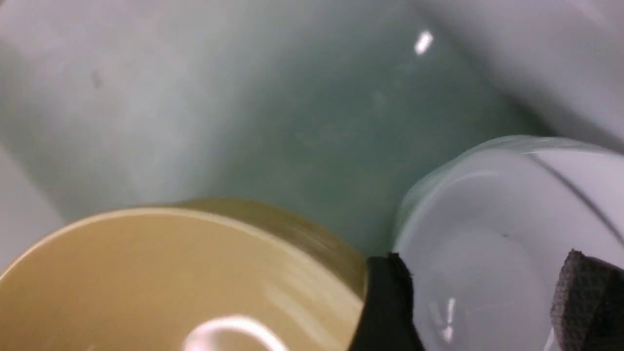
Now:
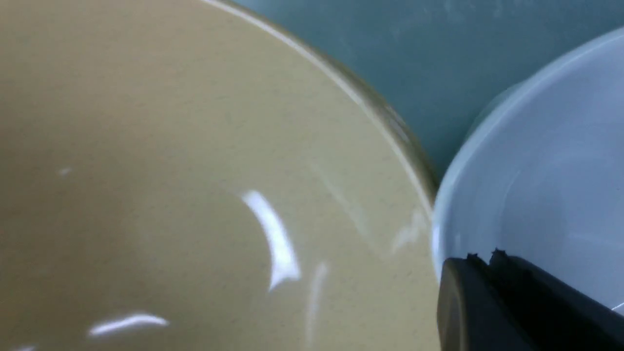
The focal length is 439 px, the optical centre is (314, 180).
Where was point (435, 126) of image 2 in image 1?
[362, 226]
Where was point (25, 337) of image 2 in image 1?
out of view
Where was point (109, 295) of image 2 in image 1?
out of view
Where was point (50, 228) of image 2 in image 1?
out of view
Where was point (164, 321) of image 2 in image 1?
out of view
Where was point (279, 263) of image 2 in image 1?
out of view
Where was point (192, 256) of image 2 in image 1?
out of view
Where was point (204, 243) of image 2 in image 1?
out of view
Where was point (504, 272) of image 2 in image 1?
on the gripper
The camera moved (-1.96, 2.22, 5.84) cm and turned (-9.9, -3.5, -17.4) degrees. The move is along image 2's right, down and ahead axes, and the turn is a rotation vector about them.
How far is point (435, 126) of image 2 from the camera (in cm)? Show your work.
In image 1: (362, 226)
Lens distortion: small
With the camera's turn undone = (362, 226) rotated by (9.9, 3.5, 17.4) degrees = (384, 167)
Parallax in x = 384 − 435 = -51 px
Pixels from centre = 384 − 314 = 70 px
Depth = (focal length × move right − pixels from centre × move ahead) / parallax = (439 × (-1.96) − 70 × 5.84) / (-51) = (-860.44 − 408.8) / (-51) = -1269.24 / (-51) = 24.9 cm
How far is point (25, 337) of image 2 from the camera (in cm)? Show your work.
In image 1: out of view, so can't triangulate
Estimated depth ≈ 21.6 cm
